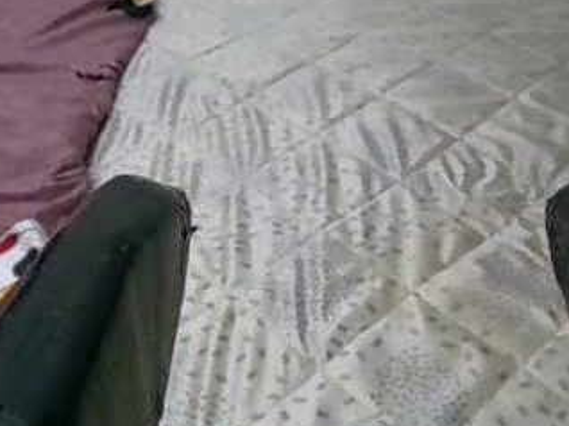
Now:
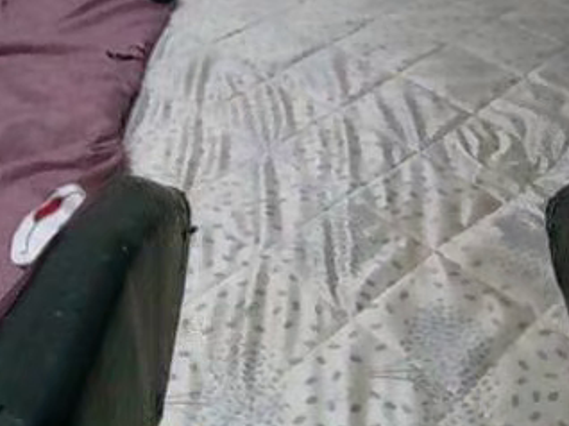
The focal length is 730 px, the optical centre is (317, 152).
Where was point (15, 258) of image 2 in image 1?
out of view
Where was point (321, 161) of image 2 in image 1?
[296, 191]
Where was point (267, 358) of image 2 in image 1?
[227, 413]
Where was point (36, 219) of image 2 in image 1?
out of view
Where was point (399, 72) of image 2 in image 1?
[383, 93]
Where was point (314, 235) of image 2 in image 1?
[285, 274]
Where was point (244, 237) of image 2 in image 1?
[210, 275]
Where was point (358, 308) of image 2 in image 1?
[328, 357]
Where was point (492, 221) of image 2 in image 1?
[474, 258]
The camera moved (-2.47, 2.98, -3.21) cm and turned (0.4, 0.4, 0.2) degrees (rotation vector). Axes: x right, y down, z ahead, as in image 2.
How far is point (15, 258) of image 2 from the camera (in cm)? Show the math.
Same point in image 1: out of view, so can't triangulate
Depth ~ 52.3 cm
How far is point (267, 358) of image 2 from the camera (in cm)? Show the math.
Same point in image 1: (227, 413)
Lens distortion: small
With the camera's turn undone = (227, 413) rotated by (-0.4, -0.4, -0.2) degrees = (223, 419)
Disparity in y = 419 - 358 = 61 px
Pixels from centre = 419 - 152 = 267 px
Depth = (focal length * move down - pixels from centre * move ahead) / disparity = (730 * 2.98 - 267 * (-3.21)) / 61 = (2175.4 - (-857.07)) / 61 = 3032.47 / 61 = 49.7 cm
